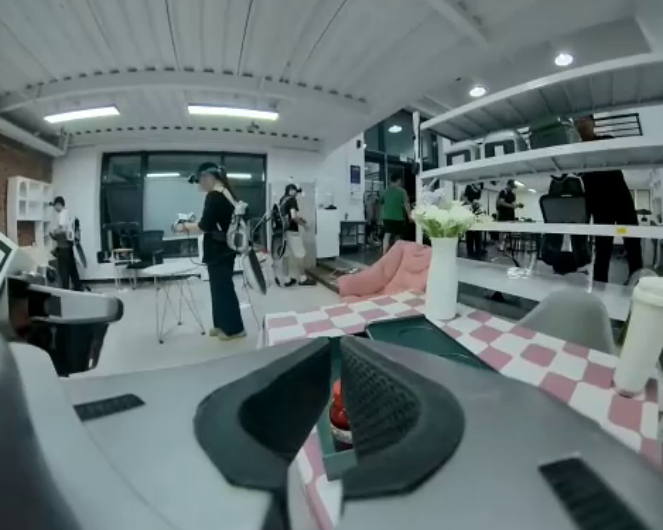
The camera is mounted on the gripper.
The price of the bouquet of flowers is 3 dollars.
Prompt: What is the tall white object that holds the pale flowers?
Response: A white vase.

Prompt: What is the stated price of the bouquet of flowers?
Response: 3 dollars.

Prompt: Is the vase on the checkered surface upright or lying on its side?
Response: The vase is standing upright.

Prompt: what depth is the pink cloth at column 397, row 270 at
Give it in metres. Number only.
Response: 1.77

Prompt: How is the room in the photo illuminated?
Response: The room is illuminated by artificial lights on the ceiling.

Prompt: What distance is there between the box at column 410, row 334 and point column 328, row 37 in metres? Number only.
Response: 2.55

